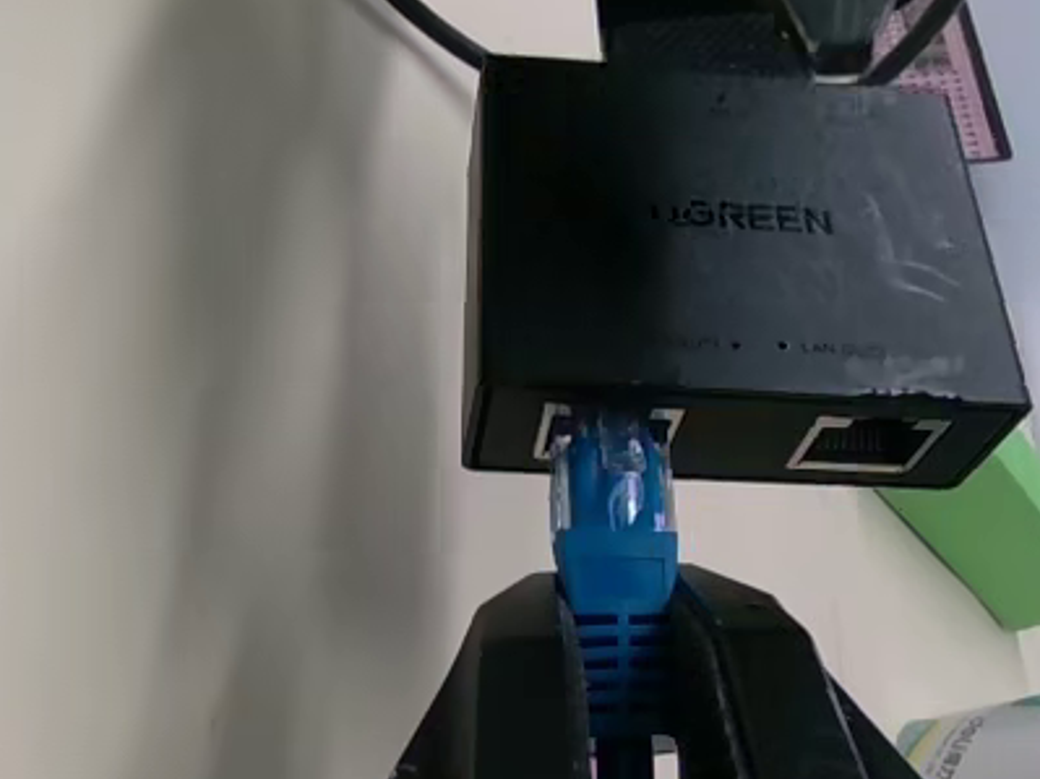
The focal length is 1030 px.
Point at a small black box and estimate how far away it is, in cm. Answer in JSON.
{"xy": [746, 261], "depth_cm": 10.6}
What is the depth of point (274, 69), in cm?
20.6
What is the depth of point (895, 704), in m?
0.380
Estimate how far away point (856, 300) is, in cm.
10.4
